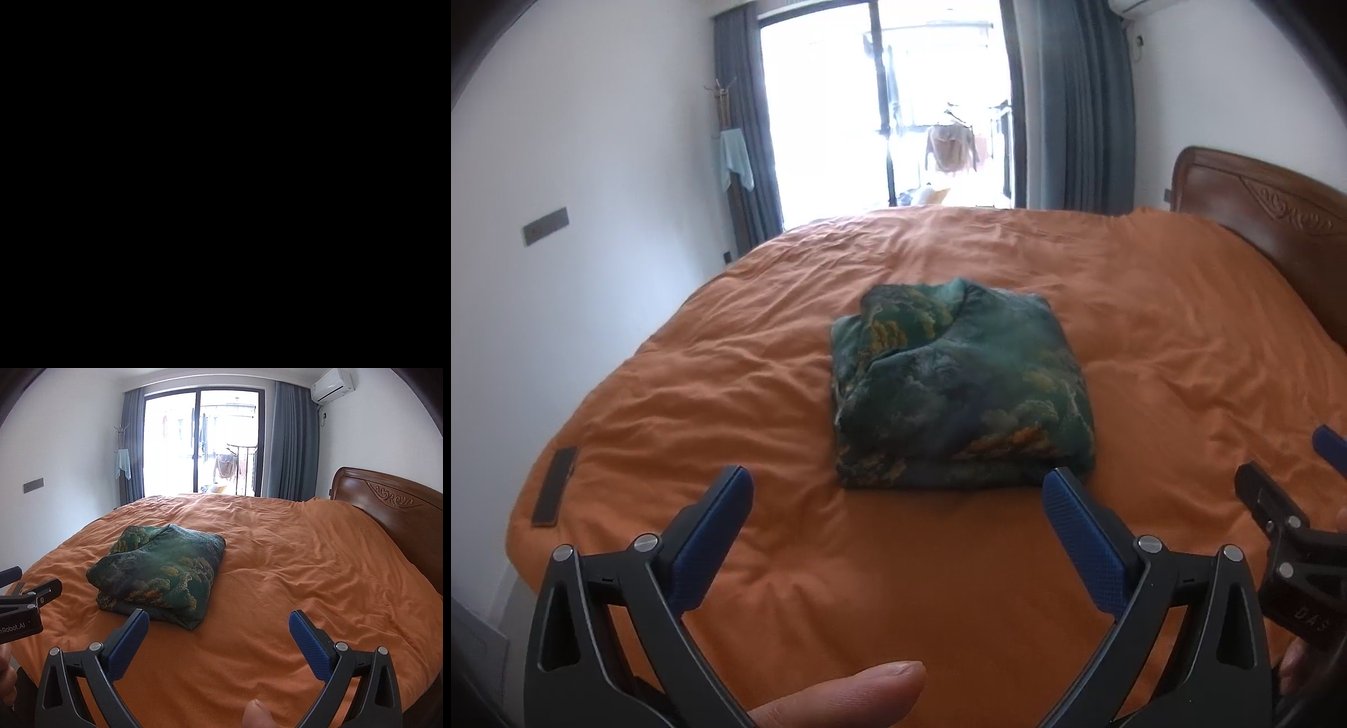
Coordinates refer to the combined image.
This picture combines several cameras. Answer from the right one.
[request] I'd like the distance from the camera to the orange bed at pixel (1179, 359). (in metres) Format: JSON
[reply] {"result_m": 0.456}
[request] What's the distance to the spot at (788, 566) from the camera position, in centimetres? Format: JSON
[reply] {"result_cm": 29.1}
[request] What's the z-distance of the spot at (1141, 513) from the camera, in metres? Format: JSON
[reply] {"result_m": 0.275}
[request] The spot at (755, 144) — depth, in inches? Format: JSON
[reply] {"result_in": 75.4}
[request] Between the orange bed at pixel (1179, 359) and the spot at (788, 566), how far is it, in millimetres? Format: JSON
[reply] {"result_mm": 667}
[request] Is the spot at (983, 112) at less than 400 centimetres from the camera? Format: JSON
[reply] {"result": true}
